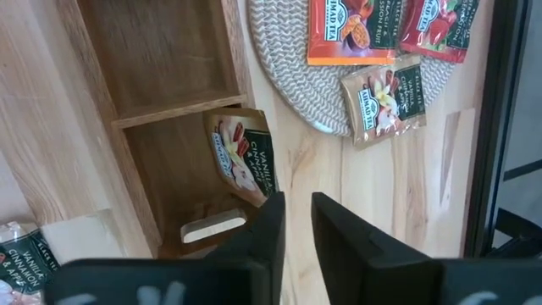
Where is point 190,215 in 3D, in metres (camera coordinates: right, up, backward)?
(-0.056, -0.042, -0.189)

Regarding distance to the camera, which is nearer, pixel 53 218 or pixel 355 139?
pixel 53 218

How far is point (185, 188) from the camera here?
0.201 m

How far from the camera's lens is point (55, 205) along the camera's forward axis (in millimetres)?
182

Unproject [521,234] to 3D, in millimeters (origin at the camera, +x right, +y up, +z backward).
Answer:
(317, -102, -348)

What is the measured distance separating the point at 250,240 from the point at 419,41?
0.755ft

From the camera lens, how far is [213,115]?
0.516 feet

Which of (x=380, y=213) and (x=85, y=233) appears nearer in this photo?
(x=85, y=233)

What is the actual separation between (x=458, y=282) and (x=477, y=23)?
0.310m

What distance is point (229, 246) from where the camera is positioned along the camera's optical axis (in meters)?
0.064

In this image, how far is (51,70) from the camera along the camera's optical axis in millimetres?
162

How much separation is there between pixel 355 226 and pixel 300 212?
0.586 feet

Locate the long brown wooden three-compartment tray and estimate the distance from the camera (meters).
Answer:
[159, 157], 0.190 meters

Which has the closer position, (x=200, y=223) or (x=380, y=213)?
(x=200, y=223)

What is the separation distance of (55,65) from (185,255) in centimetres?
13.6

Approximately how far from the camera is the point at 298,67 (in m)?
0.201

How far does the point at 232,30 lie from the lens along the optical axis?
145mm

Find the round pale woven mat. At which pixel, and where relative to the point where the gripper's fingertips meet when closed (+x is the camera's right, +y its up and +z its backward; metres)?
(318, 93), offset (0.024, 0.065, -0.102)

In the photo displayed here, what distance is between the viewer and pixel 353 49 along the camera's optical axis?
207mm
